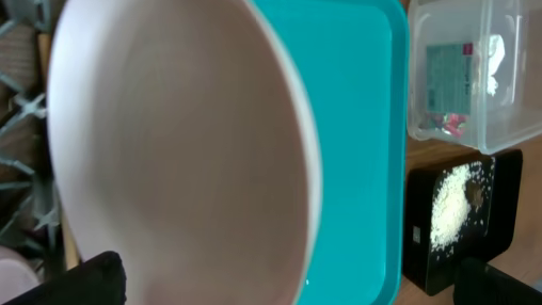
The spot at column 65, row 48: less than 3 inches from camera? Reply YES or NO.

NO.

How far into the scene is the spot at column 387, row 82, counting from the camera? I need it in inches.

16.2 inches.

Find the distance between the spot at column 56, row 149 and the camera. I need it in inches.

8.2 inches.

